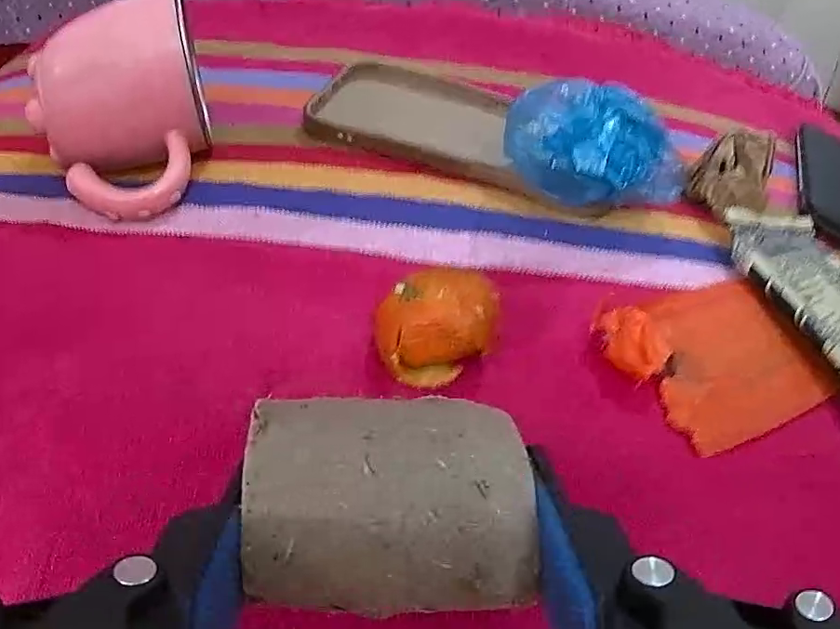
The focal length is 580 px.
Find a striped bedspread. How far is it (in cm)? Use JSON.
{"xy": [20, 381], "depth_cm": 14.5}
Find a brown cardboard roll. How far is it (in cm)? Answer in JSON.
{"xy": [388, 506], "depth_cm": 9.5}
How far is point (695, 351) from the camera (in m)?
0.179
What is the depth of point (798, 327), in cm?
18.3
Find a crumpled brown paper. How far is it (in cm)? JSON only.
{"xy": [732, 167], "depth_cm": 23.1}
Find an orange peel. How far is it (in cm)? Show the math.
Location: (439, 325)
Endpoints: (372, 328), (497, 328)
Size in pixels = 497 − 372 = 125 px
Physical size ≈ 3.6 cm
Depth = focal length × physical size / size in pixels = 580 × 3.6 / 125 = 16.7 cm
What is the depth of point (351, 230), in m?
0.209
